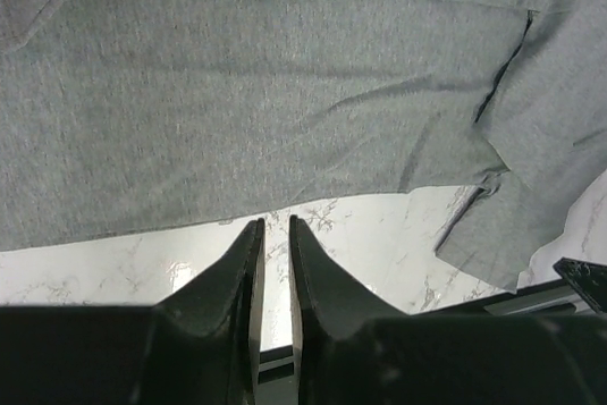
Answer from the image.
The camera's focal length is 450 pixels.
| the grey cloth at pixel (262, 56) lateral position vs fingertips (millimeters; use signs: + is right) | -8 |
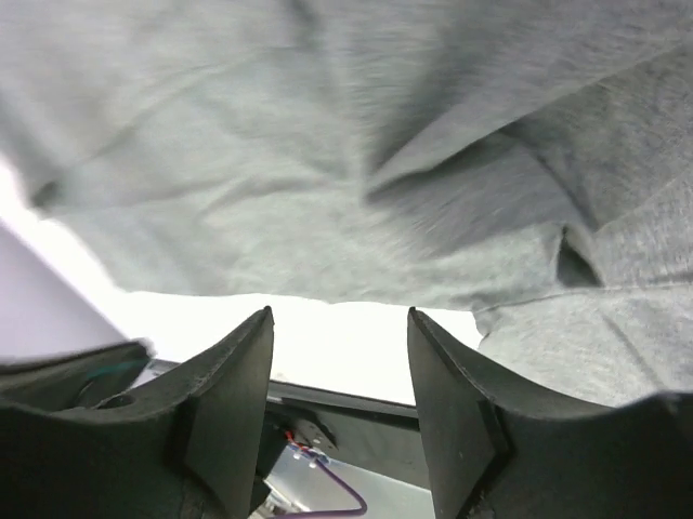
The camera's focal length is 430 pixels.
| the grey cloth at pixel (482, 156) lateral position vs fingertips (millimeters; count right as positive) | +52 |
